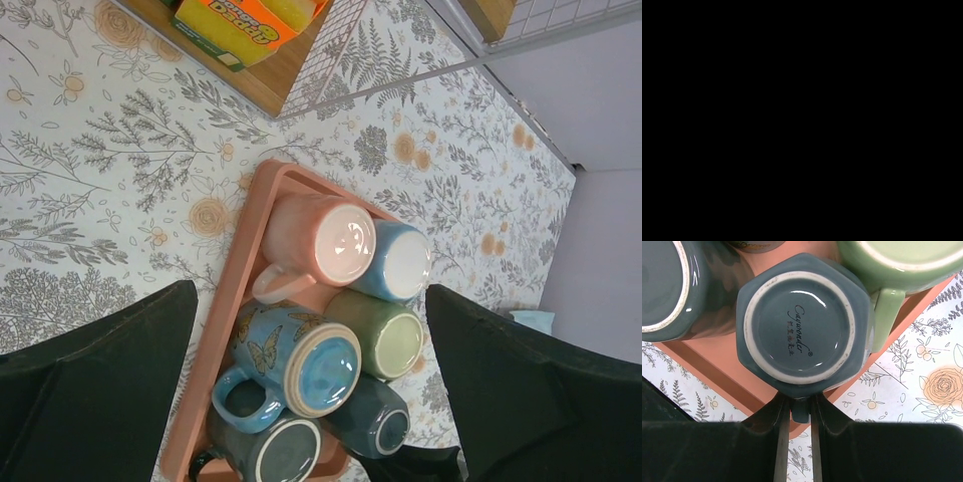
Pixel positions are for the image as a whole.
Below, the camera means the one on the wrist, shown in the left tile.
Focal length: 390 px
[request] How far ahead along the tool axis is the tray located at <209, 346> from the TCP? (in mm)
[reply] 88 mm
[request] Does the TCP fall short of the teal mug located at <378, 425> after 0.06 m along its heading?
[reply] No
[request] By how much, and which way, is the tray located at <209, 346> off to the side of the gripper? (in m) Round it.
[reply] 0.10 m left
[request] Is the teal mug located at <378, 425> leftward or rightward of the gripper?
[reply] Right
